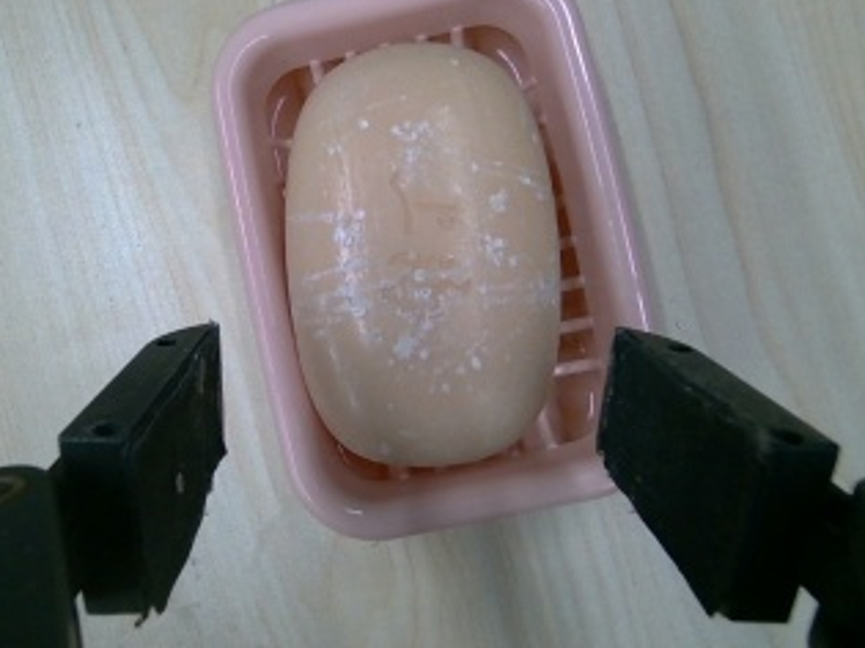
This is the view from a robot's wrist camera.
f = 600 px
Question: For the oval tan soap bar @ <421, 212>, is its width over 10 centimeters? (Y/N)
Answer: N.

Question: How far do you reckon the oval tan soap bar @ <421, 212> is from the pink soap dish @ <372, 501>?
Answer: The distance is about 6.3 centimeters.

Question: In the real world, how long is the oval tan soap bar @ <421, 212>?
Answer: Roughly 8.9 centimeters at its longest.

